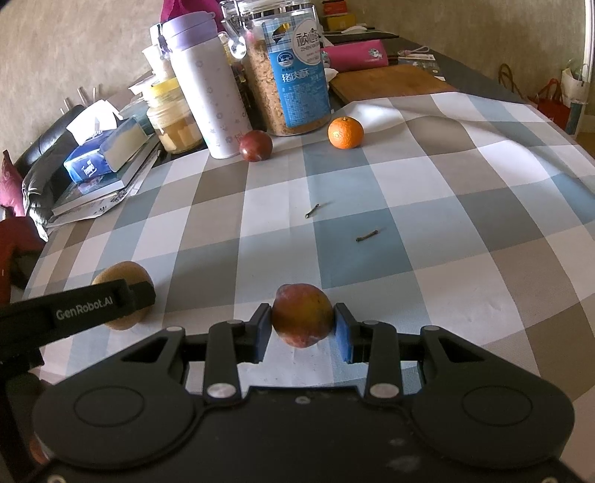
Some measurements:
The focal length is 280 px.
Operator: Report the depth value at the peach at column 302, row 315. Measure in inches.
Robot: 4.9
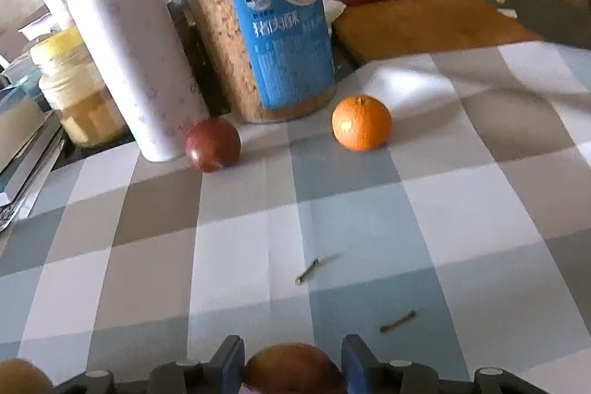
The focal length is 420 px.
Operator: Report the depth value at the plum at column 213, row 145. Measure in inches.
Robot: 10.4
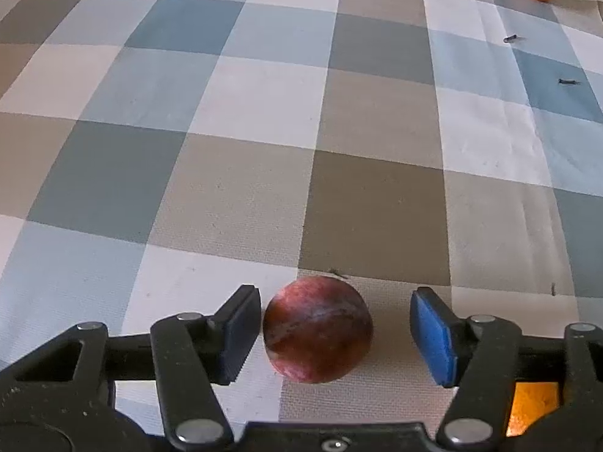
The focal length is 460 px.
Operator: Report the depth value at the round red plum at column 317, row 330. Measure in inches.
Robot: 5.1
